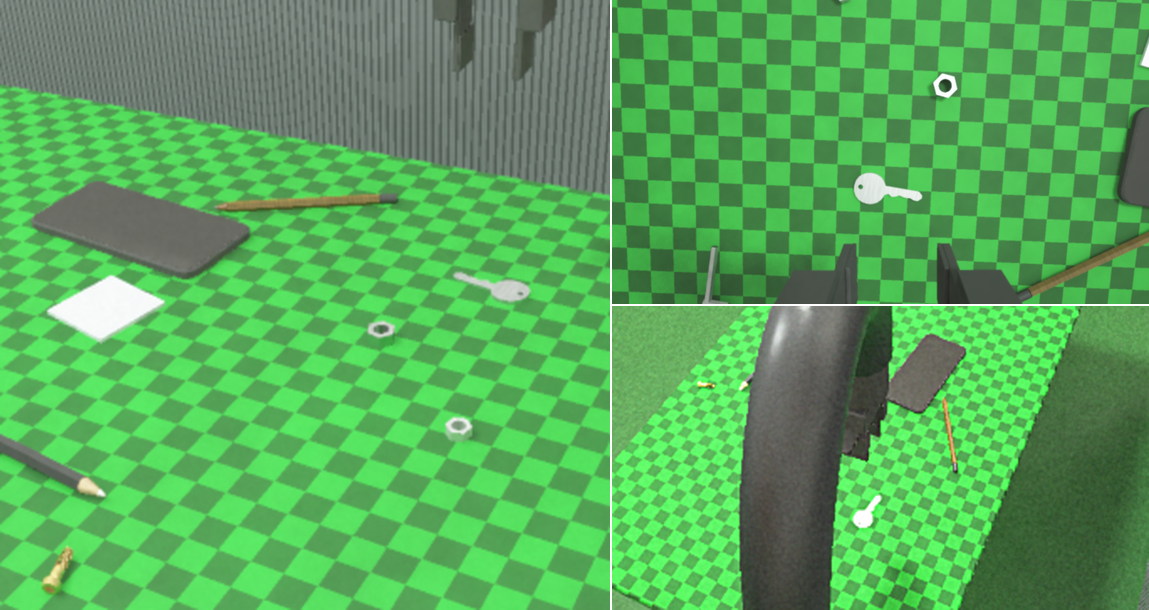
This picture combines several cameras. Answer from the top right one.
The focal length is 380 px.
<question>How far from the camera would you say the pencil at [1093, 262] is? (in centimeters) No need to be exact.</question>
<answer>Estimated at 30 centimeters.</answer>
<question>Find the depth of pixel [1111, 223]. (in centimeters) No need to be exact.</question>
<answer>It's 30 centimeters away.</answer>
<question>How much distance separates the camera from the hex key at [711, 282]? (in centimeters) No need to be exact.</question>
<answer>Maybe 31 centimeters.</answer>
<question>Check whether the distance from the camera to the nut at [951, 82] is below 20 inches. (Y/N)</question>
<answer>Y.</answer>
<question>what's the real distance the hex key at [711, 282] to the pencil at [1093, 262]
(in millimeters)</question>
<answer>311 millimeters or so.</answer>
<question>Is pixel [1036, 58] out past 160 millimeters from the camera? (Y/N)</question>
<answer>Y.</answer>
